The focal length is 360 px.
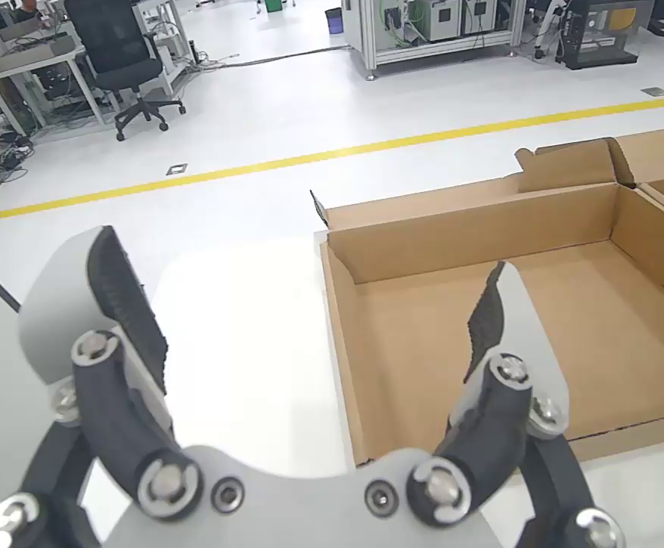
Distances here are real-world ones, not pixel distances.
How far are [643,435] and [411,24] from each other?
3.21m

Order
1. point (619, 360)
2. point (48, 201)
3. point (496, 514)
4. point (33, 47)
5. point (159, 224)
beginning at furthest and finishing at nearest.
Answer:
point (33, 47)
point (48, 201)
point (159, 224)
point (619, 360)
point (496, 514)

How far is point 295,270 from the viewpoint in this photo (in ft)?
1.47

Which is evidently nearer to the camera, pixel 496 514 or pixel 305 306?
pixel 496 514

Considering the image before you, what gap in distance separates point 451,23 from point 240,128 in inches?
68.94

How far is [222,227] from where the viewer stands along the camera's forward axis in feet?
5.57

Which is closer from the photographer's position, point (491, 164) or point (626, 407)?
point (626, 407)

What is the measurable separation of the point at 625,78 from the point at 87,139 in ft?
13.12

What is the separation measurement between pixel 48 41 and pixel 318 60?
92.33 inches

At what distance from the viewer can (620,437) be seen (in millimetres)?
250

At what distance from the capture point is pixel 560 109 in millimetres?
2090

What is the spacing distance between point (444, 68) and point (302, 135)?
4.450 feet

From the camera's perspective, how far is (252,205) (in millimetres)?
1776

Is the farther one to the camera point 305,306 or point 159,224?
point 159,224

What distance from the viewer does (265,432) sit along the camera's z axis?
0.32m

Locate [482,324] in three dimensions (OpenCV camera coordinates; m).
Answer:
(0.045, 0.015, 0.113)

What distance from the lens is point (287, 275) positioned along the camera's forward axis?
1.447 feet

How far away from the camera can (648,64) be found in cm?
240.5

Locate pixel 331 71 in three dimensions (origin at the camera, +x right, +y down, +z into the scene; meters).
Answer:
(0.004, -1.750, 2.988)

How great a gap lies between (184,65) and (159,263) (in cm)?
277.8

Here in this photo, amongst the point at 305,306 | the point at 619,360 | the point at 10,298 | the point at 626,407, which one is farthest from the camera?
the point at 10,298

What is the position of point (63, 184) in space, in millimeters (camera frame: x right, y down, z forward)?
(-1849, -611, 2267)

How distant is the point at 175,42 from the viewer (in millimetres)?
3262
